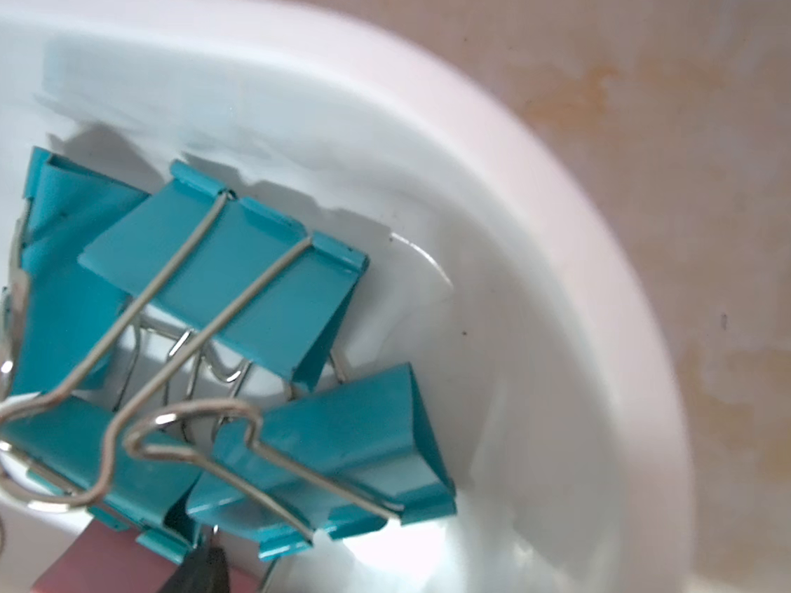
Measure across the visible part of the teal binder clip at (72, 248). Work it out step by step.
Real size: about 5.4 cm
Endpoints: (44, 390), (89, 169)
Size in the image = sqrt((89 - 44)^2 + (390 - 169)^2) = 226 px
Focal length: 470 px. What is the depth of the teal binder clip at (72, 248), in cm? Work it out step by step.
Distance = focal length * real size / size in the image = 470 * 5.4 / 226 = 11.2 cm
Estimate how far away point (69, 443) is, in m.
0.12
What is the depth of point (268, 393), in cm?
12.7
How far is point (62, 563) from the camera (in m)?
0.12
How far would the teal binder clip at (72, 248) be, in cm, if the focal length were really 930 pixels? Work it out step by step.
Distance = focal length * real size / size in the image = 930 * 5.4 / 226 = 22.2 cm
